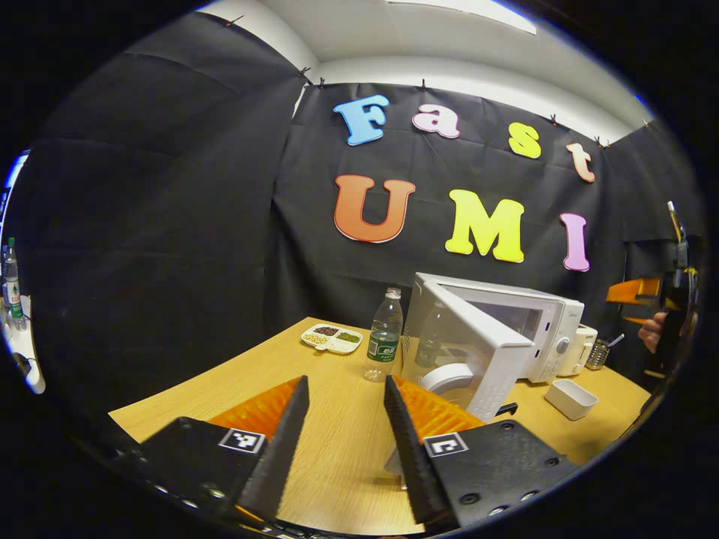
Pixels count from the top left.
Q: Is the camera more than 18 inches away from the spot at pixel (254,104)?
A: yes
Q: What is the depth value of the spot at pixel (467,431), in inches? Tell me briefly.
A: It's roughly 2.5 inches from the lens.
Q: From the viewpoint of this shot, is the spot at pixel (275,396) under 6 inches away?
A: yes
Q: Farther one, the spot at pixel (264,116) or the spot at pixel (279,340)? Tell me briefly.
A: It would be the spot at pixel (264,116).
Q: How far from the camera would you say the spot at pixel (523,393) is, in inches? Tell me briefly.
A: 14.2 inches from the camera.
